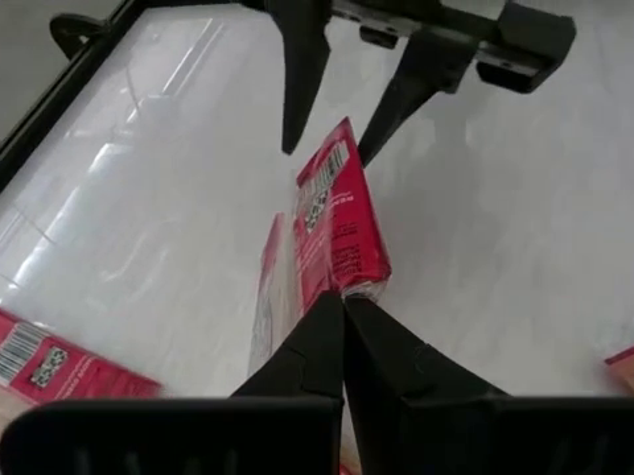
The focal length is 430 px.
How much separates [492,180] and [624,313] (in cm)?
10.5

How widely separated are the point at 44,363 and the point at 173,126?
0.216m

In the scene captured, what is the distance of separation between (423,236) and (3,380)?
0.875 feet

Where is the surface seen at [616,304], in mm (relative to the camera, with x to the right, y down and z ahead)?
(154, 34, 224)

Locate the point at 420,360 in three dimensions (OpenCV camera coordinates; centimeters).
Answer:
(1.7, 2.0, 6.9)

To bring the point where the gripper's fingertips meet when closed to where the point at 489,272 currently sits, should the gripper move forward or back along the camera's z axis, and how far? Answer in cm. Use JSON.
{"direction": "forward", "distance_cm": 13.5}

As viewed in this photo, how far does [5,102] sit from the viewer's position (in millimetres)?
2144

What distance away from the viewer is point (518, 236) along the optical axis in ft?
0.833

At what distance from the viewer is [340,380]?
2.51 inches

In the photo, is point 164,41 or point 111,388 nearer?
point 111,388

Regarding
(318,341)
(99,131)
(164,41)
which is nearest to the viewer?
(318,341)

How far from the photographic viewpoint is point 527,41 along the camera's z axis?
18.7cm

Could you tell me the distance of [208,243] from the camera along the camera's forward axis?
11.55 inches

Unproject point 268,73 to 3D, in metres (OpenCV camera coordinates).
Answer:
(-0.044, -0.149, 0.387)

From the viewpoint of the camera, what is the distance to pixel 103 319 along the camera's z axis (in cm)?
27.4

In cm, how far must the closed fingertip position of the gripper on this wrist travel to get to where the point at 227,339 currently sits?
15.8

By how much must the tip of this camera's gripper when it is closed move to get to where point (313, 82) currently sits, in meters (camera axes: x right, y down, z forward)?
(-0.008, -0.102, 0.118)

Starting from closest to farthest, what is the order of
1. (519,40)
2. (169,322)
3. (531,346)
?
(519,40) < (531,346) < (169,322)

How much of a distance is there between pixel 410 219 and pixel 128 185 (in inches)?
8.83

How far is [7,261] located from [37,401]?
0.462ft

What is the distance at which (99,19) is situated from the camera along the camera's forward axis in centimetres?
46.9

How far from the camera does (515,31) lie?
0.614ft

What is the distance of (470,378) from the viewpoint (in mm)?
64

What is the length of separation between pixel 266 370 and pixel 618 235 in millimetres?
252

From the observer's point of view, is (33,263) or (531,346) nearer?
(531,346)

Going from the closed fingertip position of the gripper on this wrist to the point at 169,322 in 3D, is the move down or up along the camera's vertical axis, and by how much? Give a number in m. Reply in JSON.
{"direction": "down", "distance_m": 0.033}

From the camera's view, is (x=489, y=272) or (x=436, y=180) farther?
(x=436, y=180)
